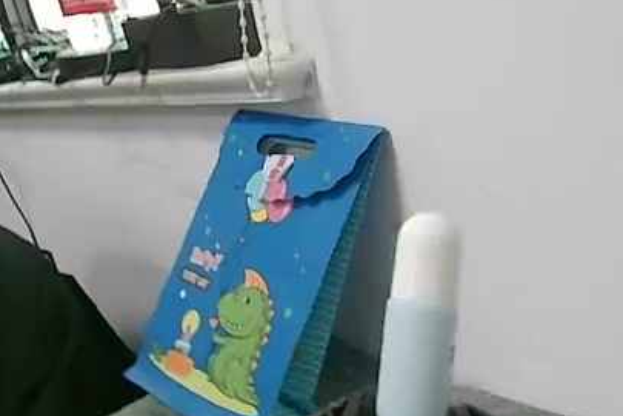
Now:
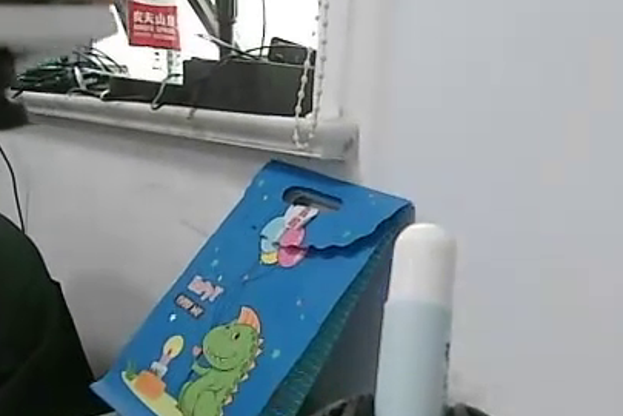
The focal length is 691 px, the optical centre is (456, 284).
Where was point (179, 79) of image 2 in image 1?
[123, 43]
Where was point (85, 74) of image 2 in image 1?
[34, 56]
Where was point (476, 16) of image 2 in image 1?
out of view
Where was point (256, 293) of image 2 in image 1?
[255, 254]
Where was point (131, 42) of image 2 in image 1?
[65, 13]
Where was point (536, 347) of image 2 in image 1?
[538, 252]
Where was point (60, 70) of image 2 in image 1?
[10, 57]
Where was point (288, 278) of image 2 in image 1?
[281, 232]
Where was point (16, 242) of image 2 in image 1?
[16, 251]
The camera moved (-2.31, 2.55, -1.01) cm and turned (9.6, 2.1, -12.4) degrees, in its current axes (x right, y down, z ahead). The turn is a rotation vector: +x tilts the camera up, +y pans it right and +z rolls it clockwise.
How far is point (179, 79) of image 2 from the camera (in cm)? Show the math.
Match in image 1: (123, 43)
Lens distortion: small
Corrected for the turn = (123, 43) rotated by (-9.6, -2.1, 12.4) degrees = (155, 98)
Shift in x = 155 − 179 = -24 px
Pixels from centre = 155 − 456 = -301 px
Depth = (focal length × move right − pixels from centre × move ahead) / shift = (691 × (-2.31) − (-301) × (-1.01)) / (-24) = (-1596.21 − 304.01) / (-24) = -1900.22 / (-24) = 79.2 cm
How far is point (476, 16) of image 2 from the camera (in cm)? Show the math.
Match in image 1: out of view, so can't triangulate
Depth by eye ≈ 52.0 cm
